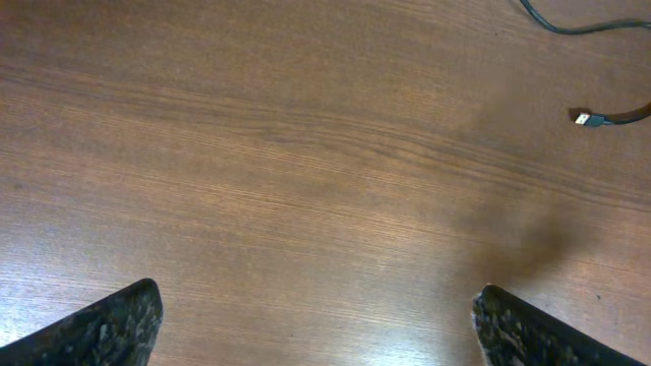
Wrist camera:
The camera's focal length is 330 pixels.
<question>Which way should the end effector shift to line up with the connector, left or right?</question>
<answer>right</answer>
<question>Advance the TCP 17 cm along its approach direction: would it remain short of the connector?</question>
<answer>Yes</answer>
